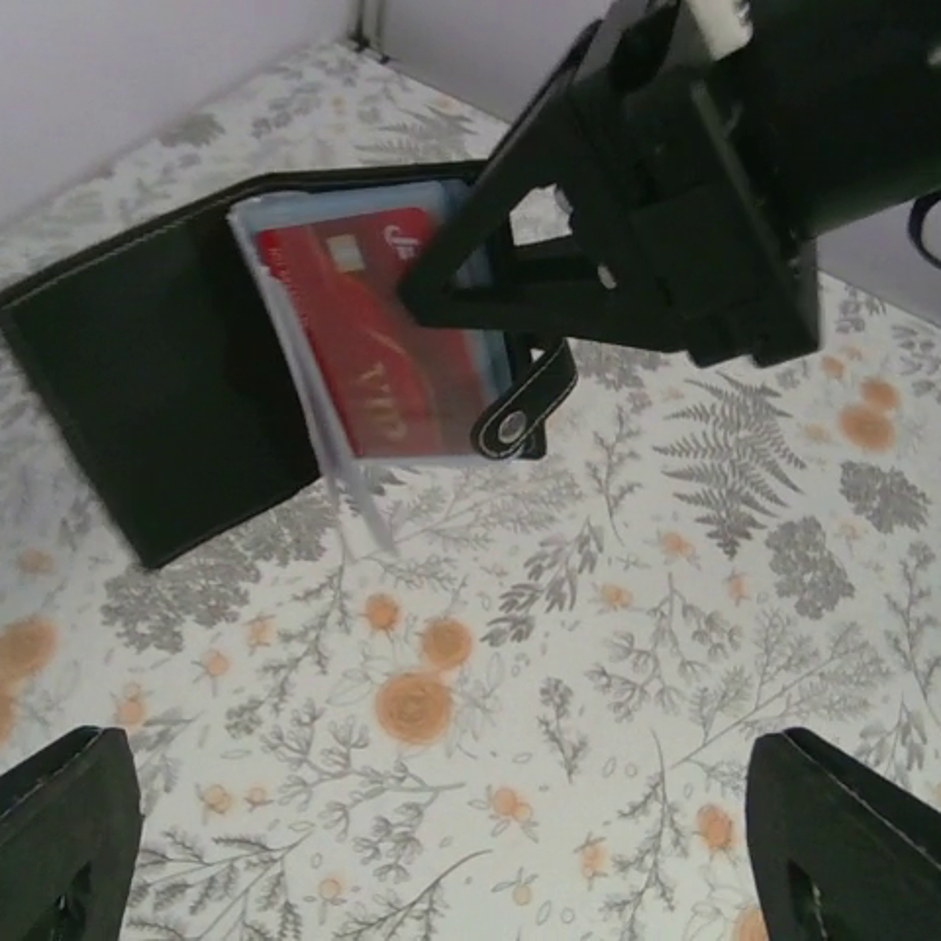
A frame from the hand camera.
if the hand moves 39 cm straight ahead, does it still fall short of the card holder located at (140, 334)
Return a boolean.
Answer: false
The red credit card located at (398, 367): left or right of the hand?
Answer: left
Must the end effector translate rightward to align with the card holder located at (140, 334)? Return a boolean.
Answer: false
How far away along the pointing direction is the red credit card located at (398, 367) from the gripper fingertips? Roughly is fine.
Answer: roughly 0.19 m
